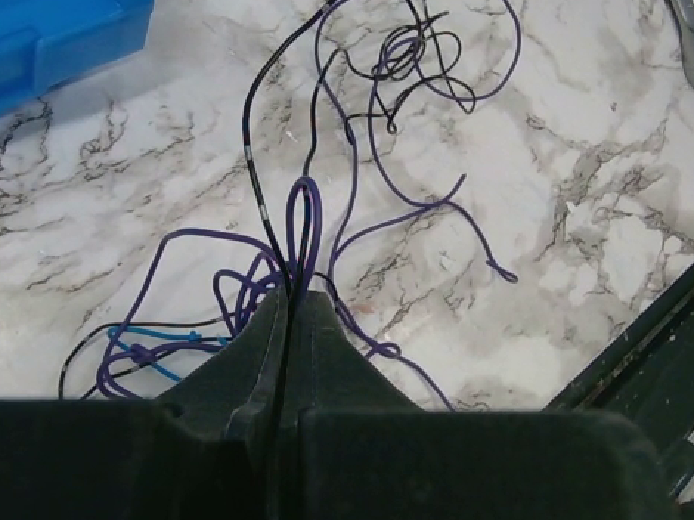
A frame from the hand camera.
farther from camera (the spot at (78,144) vs the spot at (637,333)): the spot at (637,333)
estimated depth of the spot at (313,374): 4 inches
which nearer the spot at (294,108) vs the spot at (183,390): the spot at (183,390)
